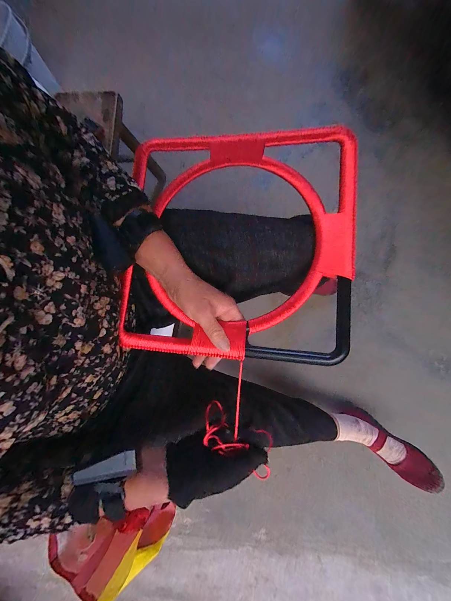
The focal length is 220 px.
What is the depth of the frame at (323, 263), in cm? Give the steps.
Edges: (239, 135), (239, 358)
Physical size ≈ 32.5 cm
Size in pixels = 358 − 135 = 223 px
Distance = focal length × physical size / size in pixels = 220 × 32.5 / 223 = 32.1 cm
